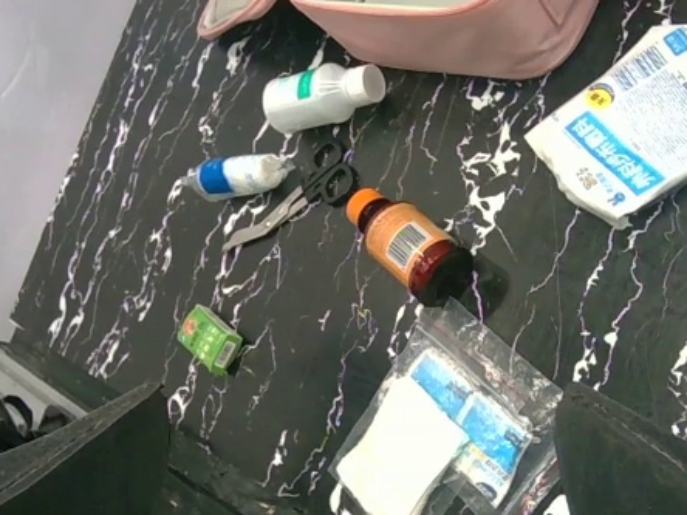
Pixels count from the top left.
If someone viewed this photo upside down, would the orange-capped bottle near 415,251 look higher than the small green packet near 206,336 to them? No
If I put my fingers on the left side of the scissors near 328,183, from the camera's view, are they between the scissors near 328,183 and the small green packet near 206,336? Yes
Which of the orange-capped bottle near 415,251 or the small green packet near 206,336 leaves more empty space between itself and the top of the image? The small green packet
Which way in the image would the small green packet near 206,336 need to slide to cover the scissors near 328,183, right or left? Right
